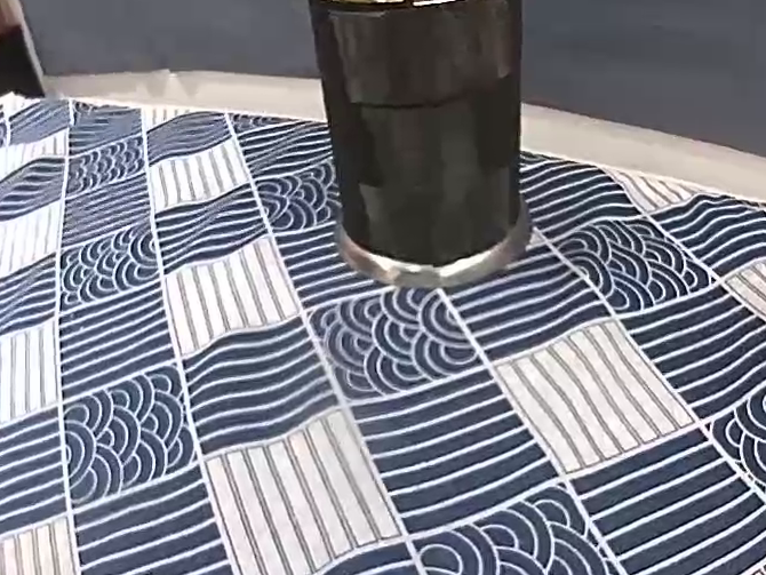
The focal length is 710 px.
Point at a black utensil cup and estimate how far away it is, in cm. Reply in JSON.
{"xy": [419, 80], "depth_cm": 29.7}
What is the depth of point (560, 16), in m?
0.43
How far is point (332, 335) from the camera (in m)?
0.36
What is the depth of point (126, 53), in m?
0.61
